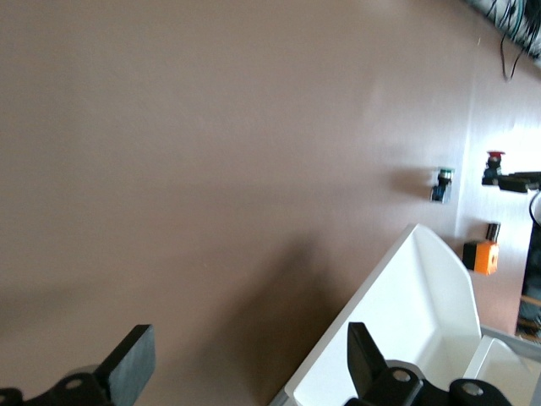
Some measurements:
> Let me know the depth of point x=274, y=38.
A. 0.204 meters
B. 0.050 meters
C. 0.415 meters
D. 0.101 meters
C. 0.415 meters
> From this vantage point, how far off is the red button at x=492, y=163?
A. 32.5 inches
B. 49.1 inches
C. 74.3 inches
A. 32.5 inches
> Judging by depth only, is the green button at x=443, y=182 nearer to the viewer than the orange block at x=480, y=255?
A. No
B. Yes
B. Yes
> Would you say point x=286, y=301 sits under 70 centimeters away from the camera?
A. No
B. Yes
B. Yes
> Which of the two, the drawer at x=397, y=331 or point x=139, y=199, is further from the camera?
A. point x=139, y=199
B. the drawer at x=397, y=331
B. the drawer at x=397, y=331
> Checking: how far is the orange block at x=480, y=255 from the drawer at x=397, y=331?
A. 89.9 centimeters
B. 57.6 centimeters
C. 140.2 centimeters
B. 57.6 centimeters
